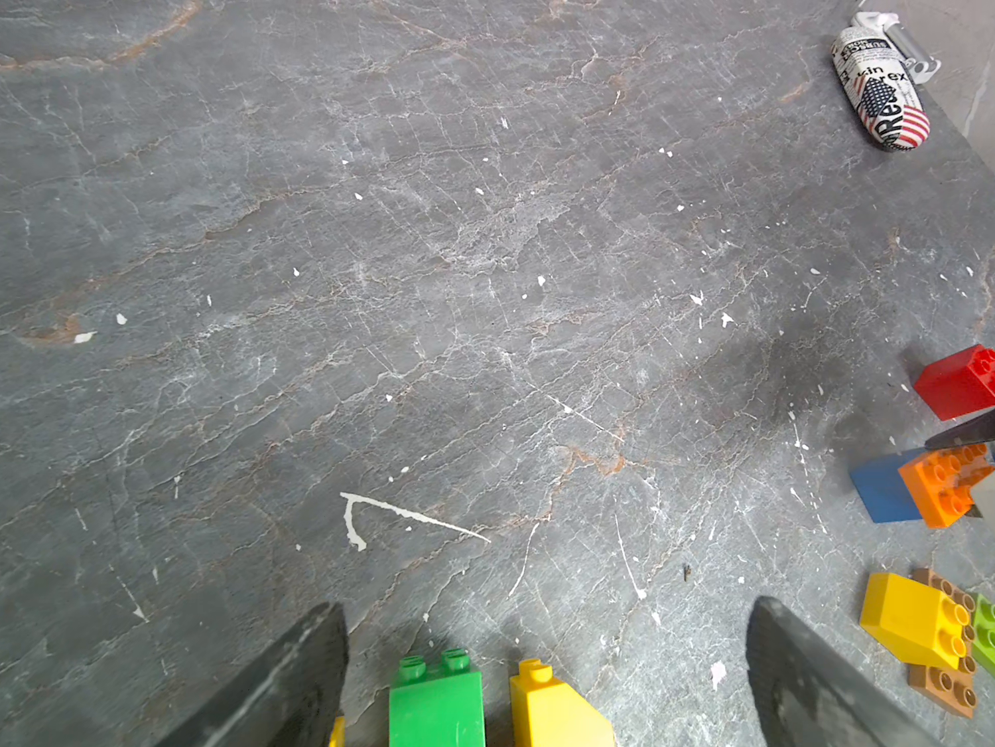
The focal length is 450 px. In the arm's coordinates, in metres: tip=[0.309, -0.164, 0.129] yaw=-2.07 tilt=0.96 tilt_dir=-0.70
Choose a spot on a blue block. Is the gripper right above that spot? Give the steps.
Blue block: at (877, 481)
Spot straight below the gripper: (472, 625)
Gap right in the image ≈ 0.237 m
Gap up in the image ≈ 0.071 m
Image right, in the arm's axes = (cos(yaw), sin(yaw)) = (cos(-2.07), sin(-2.07)) = (-0.479, -0.878)
Image up, in the arm's axes = (-sin(yaw), cos(yaw)) = (0.878, -0.479)
Move = gap right × image right + gap up × image up = 0.237 × (-0.479, -0.878) + 0.071 × (0.878, -0.479) = (-0.051, -0.242) m
Target = tip + move = (0.309, -0.164) + (-0.051, -0.242) = (0.258, -0.406) m
Distance to move = √((-0.051)² + (-0.242)²) = 0.247 m
Lined up (within 0.02 m)? 0.247 ≥ 0.02, so no
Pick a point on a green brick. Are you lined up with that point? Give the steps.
Green brick: at (435, 694)
Spot straight below the gripper: (472, 625)
Gap right in the image ≈ -0.015 m
Gap up in the image ≈ -0.020 m
Image right, in the arm's axes = (cos(yaw), sin(yaw)) = (cos(-2.07), sin(-2.07)) = (-0.479, -0.878)
Image up, in the arm's axes = (-sin(yaw), cos(yaw)) = (0.878, -0.479)
Move = gap right × image right + gap up × image up = -0.015 × (-0.479, -0.878) + (-0.020) × (0.878, -0.479) = (-0.010, 0.023) m
Target = tip + move = (0.309, -0.164) + (-0.010, 0.023) = (0.299, -0.141) m
Distance to move = √((-0.010)² + 0.023²) = 0.025 m
Lined up (within 0.02 m)? 0.025 ≥ 0.02, so no
